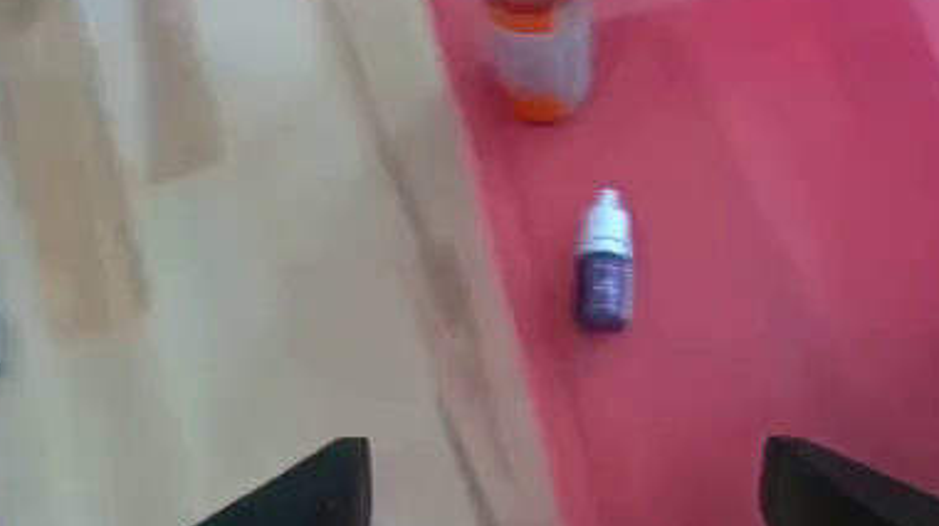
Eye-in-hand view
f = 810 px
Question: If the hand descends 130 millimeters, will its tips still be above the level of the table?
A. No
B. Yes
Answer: B

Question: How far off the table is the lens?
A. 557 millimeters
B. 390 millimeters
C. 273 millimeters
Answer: C

